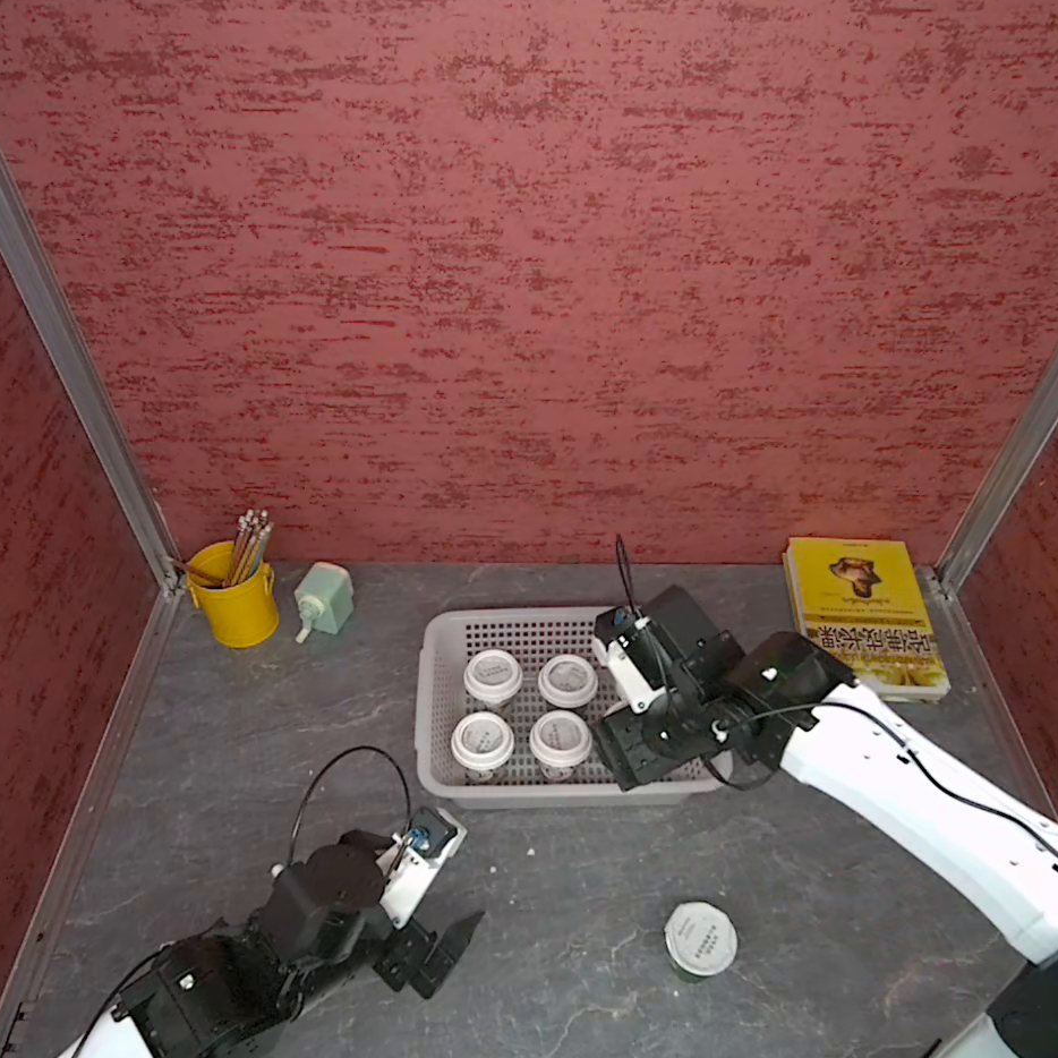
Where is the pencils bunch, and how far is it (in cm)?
(252, 535), 104.2 cm
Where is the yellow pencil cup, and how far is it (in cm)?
(241, 612), 110.1 cm
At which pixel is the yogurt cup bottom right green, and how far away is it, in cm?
(700, 937), 82.3 cm
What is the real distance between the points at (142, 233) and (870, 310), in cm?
82.1
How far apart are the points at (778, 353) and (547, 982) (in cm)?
77.1
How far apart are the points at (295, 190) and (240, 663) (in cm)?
58.1
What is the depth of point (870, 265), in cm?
91.2
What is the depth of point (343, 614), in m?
1.139
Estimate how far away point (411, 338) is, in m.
0.973
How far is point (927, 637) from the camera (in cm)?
110.9
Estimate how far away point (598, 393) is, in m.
1.038
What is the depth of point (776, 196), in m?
0.849
